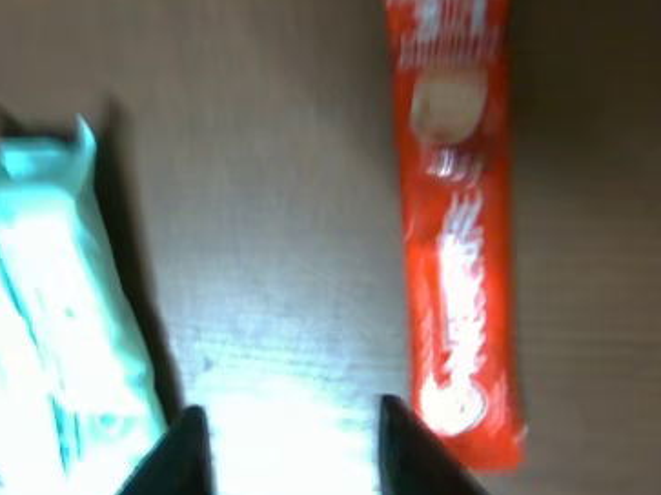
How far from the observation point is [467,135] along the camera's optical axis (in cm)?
16.4

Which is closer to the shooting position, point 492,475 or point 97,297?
point 97,297

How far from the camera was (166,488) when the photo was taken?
0.217 ft

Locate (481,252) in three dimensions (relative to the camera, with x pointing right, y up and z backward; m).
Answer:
(0.041, -0.001, -0.168)

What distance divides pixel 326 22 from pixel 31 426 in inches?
5.79

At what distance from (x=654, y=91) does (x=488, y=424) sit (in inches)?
3.99

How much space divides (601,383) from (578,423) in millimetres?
14

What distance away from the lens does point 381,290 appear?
17.6 cm

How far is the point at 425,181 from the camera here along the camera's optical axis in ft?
0.548

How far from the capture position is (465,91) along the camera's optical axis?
0.533 feet

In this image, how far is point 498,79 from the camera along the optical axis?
16.1 cm

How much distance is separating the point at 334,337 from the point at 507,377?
0.051 meters

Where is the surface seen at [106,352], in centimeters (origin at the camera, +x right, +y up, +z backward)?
(-6.5, -3.0, -16.7)

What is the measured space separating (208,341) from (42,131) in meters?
0.083

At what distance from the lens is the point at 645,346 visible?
0.172 metres

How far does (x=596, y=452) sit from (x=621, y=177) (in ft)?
0.262

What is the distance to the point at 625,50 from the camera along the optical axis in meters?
0.158

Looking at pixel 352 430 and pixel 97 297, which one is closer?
pixel 97 297

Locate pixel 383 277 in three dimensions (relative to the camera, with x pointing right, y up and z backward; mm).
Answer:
(15, -9, -175)

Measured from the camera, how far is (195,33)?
16.6cm
